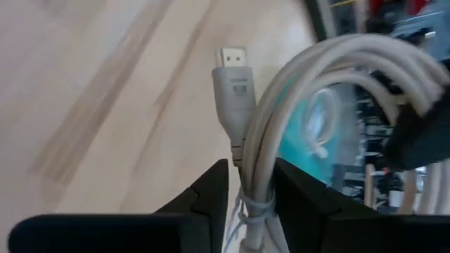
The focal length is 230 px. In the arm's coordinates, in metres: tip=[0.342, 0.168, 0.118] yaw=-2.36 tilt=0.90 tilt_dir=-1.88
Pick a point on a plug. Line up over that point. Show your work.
Plug: pixel (233, 78)
Where the gripper would land: (129, 150)
Offset right in the picture: about -0.011 m, ignoring height (the point only appears right of the landing spot because of the viewpoint)
Offset up in the picture: about 0.040 m
Picture right, in the arm's axes = (cos(yaw), sin(yaw)) = (cos(-2.36), sin(-2.36)) = (-0.710, -0.704)
Picture up, in the arm's axes = (-sin(yaw), cos(yaw)) = (0.704, -0.710)
Move = offset right * picture right + offset up * picture up = -0.011 * (-0.710, -0.704) + 0.040 * (0.704, -0.710) = (0.036, -0.021) m
Target = tip + move = (0.342, 0.168) + (0.036, -0.021) = (0.378, 0.147) m
Length of the move = sqrt(0.036^2 + (-0.021)^2) = 0.042 m
Already lined up (within 0.02 m)? 0.042 >= 0.02, so no
